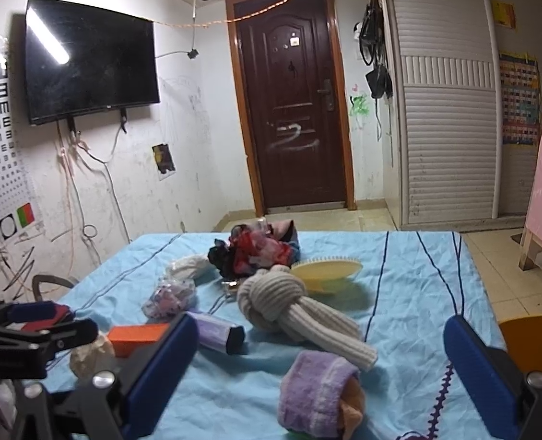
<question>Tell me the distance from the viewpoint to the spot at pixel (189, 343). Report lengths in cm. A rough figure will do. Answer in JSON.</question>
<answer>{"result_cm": 10}</answer>
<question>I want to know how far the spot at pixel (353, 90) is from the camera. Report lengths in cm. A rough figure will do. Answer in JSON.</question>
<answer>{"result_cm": 218}</answer>
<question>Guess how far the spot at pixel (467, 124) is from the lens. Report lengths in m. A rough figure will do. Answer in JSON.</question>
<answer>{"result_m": 1.54}</answer>
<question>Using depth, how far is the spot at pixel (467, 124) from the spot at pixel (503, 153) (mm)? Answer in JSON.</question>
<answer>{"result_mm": 379}</answer>
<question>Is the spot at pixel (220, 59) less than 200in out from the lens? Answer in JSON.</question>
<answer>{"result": true}</answer>
